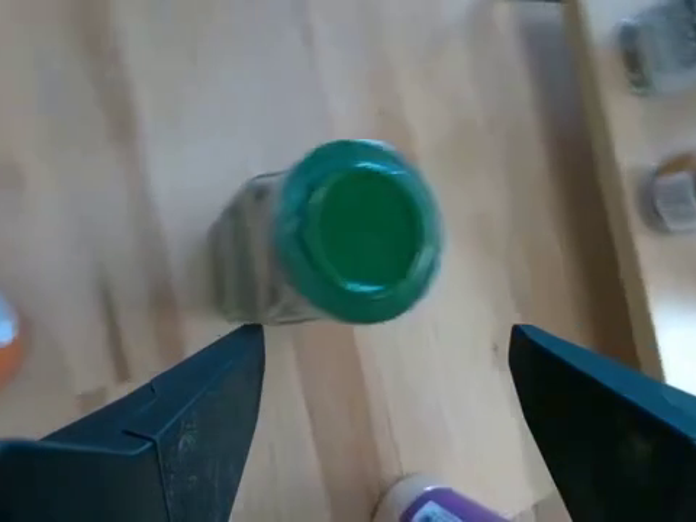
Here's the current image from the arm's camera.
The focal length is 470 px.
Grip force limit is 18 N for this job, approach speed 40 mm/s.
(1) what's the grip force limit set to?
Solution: 18 N
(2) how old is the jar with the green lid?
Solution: can't tell from the photo
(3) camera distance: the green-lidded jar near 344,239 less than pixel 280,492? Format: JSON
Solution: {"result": true}
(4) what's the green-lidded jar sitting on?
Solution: a wooden surface
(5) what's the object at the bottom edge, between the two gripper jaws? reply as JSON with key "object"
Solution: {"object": "white and purple container"}
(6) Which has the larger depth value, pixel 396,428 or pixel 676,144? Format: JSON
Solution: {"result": "pixel 676,144"}
